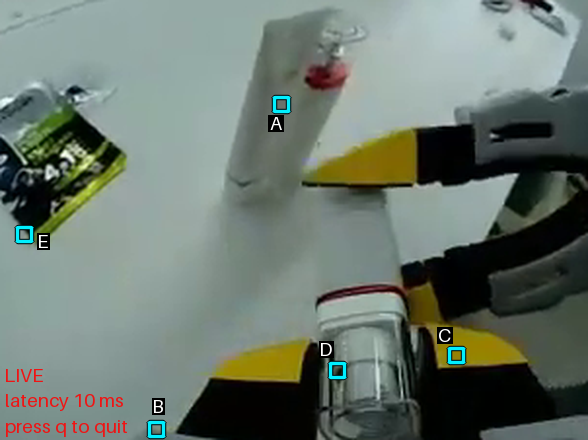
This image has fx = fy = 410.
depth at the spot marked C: 4 in
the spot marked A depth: 11 in
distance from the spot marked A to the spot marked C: 9 in
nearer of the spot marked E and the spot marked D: the spot marked D
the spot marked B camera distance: 10 in
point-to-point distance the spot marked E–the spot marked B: 7 in
